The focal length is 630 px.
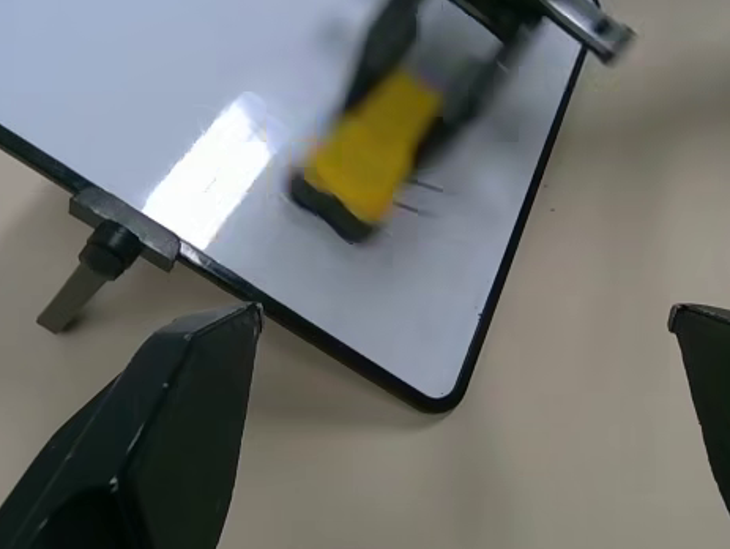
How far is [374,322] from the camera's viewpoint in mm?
211

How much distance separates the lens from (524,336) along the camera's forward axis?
0.752 feet

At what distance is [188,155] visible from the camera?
0.201 metres

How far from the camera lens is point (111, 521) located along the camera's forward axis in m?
0.062

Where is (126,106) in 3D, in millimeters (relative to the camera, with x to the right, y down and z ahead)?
(-73, -52, 197)

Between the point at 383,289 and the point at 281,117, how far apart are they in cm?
7.1

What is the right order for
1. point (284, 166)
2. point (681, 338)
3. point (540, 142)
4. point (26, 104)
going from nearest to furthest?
point (681, 338) < point (26, 104) < point (284, 166) < point (540, 142)

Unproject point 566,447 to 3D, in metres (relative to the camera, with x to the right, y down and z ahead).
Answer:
(0.067, 0.058, 0.202)

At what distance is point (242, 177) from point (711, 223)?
18.9cm

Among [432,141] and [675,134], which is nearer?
[432,141]

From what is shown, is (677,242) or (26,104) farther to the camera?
(677,242)

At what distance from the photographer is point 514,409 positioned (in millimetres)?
213

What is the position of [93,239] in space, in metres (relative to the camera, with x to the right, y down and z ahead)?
(-0.074, -0.010, 0.176)

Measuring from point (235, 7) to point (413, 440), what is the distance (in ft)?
0.555

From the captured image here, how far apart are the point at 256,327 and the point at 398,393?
11.0 cm

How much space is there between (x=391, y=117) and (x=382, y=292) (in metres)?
0.063

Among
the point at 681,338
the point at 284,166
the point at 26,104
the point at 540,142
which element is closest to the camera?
the point at 681,338

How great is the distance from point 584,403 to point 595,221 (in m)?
0.085

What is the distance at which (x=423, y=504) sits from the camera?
0.649ft

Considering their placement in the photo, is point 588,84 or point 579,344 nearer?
point 579,344

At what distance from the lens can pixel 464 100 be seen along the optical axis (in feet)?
0.711

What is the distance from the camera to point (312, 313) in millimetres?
203

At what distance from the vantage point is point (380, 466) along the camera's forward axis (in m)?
0.207
